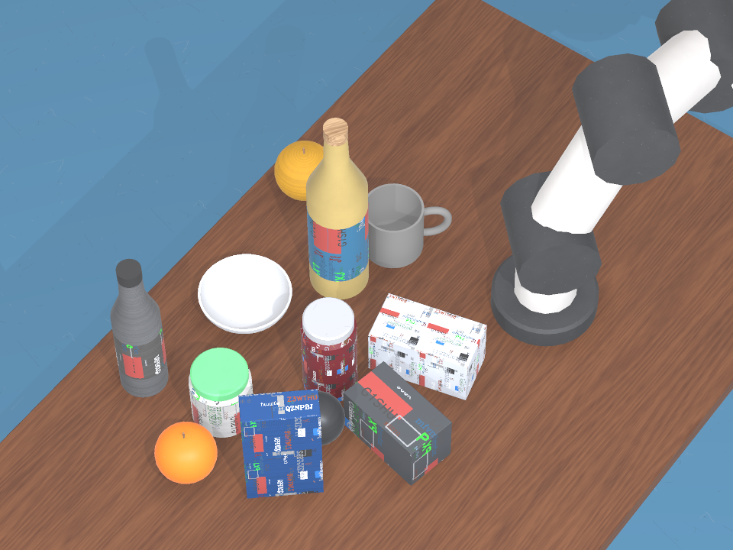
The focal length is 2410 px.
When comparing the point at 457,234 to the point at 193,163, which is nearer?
the point at 457,234

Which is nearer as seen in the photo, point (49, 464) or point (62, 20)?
point (49, 464)

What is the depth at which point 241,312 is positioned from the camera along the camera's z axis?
3.055m

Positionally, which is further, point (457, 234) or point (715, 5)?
point (457, 234)

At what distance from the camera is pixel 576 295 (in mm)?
3030

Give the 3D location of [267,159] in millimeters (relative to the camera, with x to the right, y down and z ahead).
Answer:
(-170, -199, 4138)

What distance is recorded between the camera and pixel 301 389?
2.992 meters

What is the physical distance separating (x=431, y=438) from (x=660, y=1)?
1.693 m

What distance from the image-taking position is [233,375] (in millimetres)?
2889

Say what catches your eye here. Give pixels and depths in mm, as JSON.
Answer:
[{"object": "box", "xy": [427, 345], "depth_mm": 2939}, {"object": "bowl", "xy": [244, 293], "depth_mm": 3072}]

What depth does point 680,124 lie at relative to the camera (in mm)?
3234

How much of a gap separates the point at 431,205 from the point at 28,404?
3.215ft

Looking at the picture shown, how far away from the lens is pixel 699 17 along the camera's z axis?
2911 mm

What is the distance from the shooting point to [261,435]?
278.8 centimetres

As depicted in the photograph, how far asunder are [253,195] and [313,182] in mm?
263

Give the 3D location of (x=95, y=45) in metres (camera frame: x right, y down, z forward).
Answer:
(-0.483, -0.409, 4.291)

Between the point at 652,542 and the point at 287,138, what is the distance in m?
0.984

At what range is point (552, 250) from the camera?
2.874 m
